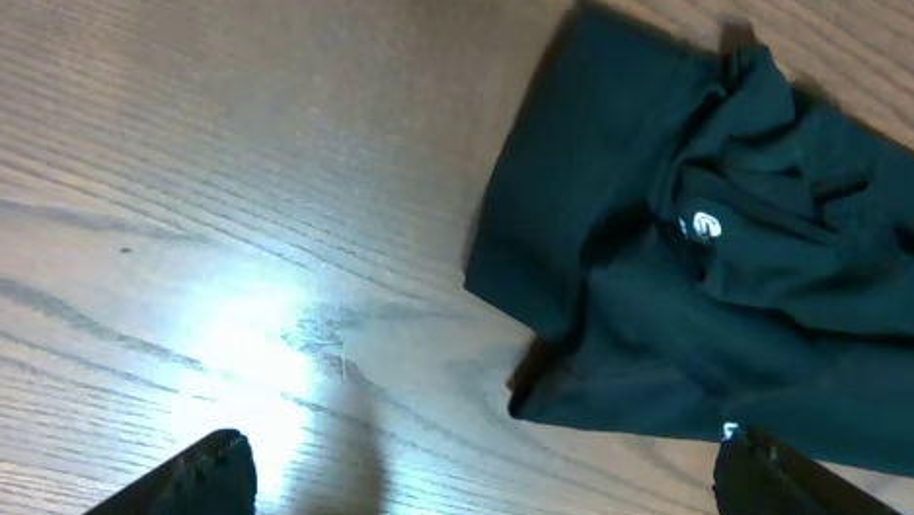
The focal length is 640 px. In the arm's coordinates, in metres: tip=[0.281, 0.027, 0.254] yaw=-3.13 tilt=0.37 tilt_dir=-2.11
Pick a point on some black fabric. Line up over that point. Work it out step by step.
Black fabric: at (762, 276)
Going straight down, the gripper lands at: (391, 228)
Offset right in the image ≈ 0.212 m
Offset up in the image ≈ -0.026 m
Image right, in the arm's axes = (cos(yaw), sin(yaw)) = (cos(-3.13), sin(-3.13)) = (-1.000, -0.012)
Image up, in the arm's axes = (-sin(yaw), cos(yaw)) = (0.012, -1.000)
Move = offset right * image right + offset up * image up = 0.212 * (-1.000, -0.012) + (-0.026) * (0.012, -1.000) = (-0.212, 0.023) m
Target = tip + move = (0.281, 0.027) + (-0.212, 0.023) = (0.069, 0.050) m
Distance to move = sqrt((-0.212)^2 + 0.023^2) = 0.213 m
Lined up to begin with (within 0.02 m)? 0.213 >= 0.02, so no
